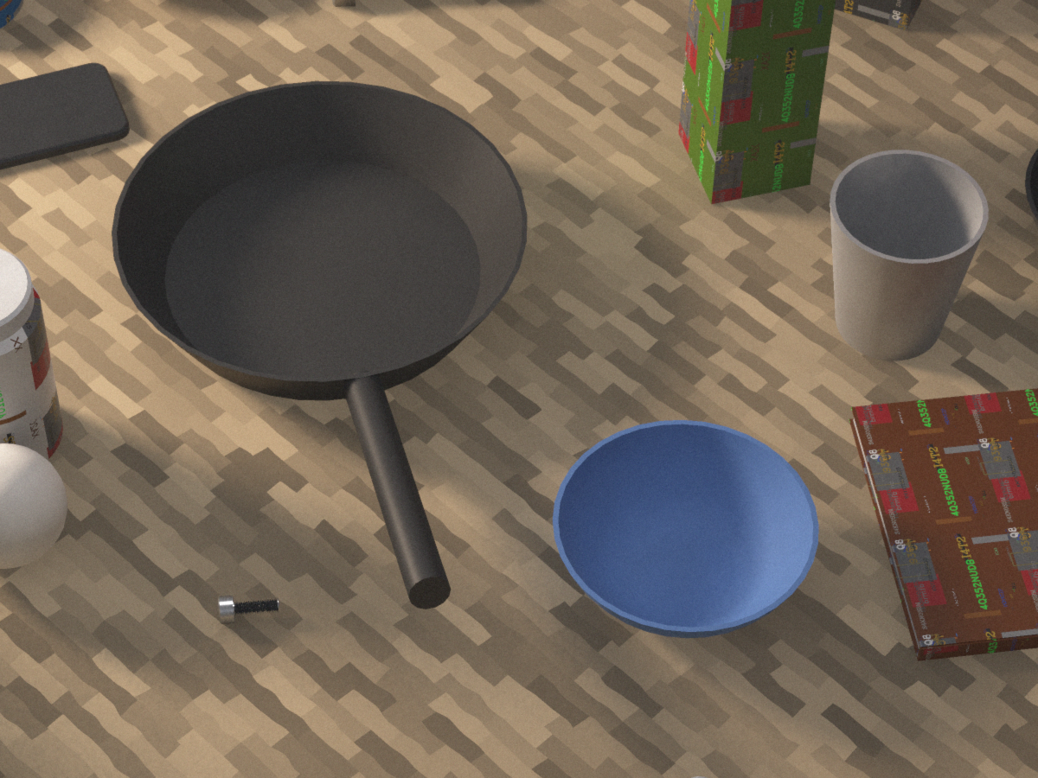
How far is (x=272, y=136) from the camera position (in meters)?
1.622

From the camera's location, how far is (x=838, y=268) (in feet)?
4.938

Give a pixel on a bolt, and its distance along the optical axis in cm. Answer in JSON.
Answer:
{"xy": [251, 607], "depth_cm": 140.9}

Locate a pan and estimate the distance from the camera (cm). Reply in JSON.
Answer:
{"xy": [326, 258], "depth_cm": 158.0}

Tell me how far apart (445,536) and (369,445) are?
2.72 inches

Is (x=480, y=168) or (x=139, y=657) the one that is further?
(x=480, y=168)

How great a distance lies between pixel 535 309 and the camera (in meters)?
1.561

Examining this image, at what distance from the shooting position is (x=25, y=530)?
4.572 feet

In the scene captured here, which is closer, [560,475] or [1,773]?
[1,773]

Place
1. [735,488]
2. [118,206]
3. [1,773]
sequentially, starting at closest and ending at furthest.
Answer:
[1,773], [735,488], [118,206]

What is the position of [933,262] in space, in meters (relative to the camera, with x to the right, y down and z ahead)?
(0.227, -0.069, 1.458)

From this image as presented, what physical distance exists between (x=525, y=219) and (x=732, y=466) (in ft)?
0.665

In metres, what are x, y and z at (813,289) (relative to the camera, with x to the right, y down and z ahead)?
(0.174, -0.059, 1.575)

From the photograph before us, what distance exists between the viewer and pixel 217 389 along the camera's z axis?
4.982 ft

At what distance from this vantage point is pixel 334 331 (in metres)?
1.543

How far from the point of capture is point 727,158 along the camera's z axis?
159.1 cm

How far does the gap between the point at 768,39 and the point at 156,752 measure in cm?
53.2

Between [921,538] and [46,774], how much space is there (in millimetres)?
480

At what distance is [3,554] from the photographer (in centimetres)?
139.8
